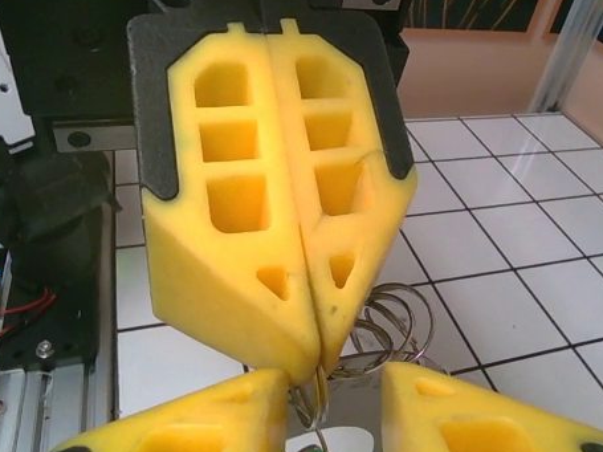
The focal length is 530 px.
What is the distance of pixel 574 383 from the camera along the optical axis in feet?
1.492

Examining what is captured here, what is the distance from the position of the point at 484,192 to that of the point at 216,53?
2.001 ft

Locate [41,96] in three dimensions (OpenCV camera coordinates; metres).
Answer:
(-0.061, -0.031, 0.124)

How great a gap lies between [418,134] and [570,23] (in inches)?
13.25

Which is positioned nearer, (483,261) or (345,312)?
(345,312)

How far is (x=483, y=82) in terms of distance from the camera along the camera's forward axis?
84.7cm

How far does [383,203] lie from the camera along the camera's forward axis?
0.095m

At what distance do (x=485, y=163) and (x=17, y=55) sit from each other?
26.44 inches

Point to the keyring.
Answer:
(391, 320)

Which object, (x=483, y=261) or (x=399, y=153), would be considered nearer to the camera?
(x=399, y=153)

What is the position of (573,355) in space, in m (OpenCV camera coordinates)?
(0.250, 0.120, 0.476)

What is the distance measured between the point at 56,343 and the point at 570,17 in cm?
84.7

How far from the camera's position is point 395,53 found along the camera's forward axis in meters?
0.145

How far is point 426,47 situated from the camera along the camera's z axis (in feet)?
2.550

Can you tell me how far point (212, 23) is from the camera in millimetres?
100

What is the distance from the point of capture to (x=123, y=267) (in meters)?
0.500

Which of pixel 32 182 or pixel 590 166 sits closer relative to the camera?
pixel 32 182

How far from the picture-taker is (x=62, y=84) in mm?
122
